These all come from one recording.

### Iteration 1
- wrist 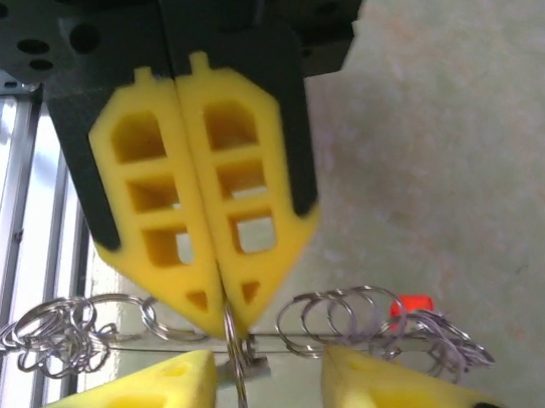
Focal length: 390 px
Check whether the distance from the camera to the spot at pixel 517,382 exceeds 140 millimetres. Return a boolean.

True


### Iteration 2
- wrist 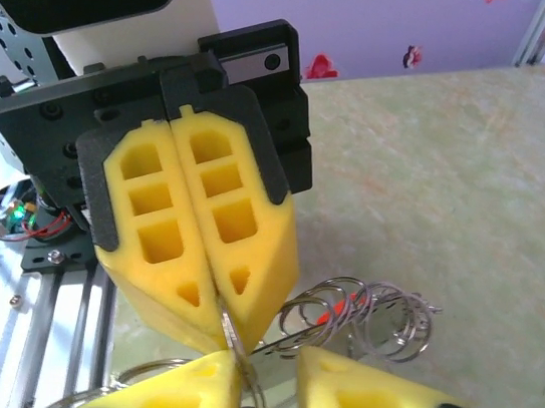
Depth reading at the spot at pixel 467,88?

Looks like 636 millimetres.


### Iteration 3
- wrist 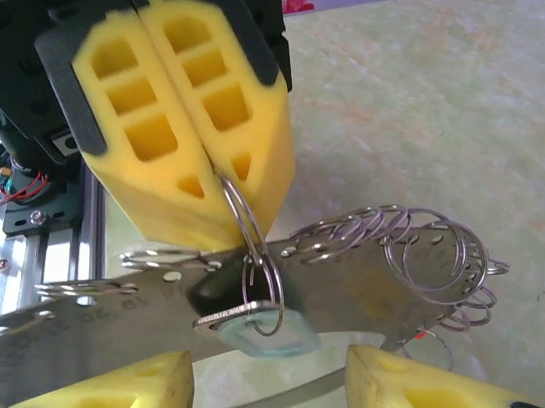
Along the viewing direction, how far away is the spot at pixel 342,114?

Somewhere near 452 millimetres.

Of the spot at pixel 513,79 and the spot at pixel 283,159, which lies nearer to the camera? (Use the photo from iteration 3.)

That would be the spot at pixel 283,159.

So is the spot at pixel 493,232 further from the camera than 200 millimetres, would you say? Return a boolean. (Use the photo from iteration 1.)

True

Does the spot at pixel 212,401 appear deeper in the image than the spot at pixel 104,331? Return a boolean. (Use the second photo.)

False

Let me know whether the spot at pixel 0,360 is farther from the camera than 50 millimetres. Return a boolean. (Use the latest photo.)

True

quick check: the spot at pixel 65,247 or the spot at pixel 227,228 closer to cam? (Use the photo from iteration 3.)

The spot at pixel 227,228 is nearer.

